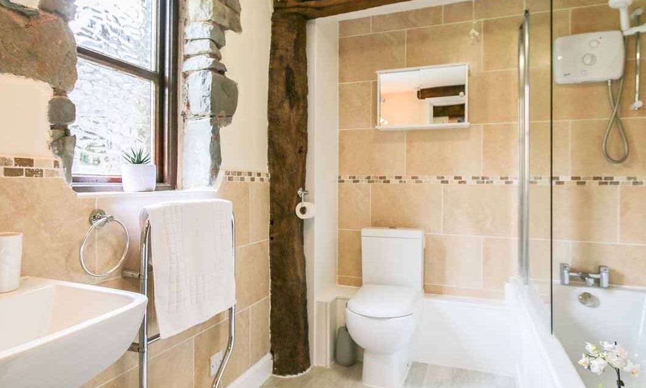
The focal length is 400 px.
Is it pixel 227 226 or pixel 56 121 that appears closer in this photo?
pixel 56 121

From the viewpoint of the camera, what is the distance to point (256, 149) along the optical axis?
88.9 inches

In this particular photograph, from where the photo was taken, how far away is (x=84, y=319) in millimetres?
1049

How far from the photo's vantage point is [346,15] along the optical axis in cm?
276

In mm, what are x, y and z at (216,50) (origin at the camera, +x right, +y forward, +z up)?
(-517, 1879, 697)

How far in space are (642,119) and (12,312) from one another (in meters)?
1.87

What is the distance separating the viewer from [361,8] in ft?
7.63

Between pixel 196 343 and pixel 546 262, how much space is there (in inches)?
67.9

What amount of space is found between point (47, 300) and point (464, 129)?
248 centimetres

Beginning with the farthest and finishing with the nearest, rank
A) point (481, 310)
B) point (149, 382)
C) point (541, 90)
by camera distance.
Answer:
point (481, 310) → point (541, 90) → point (149, 382)

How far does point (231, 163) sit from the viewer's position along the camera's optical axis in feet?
6.65

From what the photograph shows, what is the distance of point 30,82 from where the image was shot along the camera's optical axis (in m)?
1.11

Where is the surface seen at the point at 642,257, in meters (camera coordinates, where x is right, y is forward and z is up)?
(1.23, 1.61, -0.24)

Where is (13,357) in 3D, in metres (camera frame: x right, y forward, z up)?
(-0.52, 0.65, -0.27)

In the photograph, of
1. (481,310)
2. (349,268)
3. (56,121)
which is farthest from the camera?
(349,268)

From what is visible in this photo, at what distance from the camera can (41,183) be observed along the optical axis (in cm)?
114

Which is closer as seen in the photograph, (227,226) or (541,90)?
(227,226)

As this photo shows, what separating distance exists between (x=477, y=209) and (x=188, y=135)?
1.89 meters

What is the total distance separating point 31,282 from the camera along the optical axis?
1.07 metres

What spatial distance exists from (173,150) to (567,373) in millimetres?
1829

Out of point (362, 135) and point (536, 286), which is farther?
point (362, 135)

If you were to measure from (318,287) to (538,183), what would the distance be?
1428 mm

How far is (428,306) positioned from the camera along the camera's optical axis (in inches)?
103
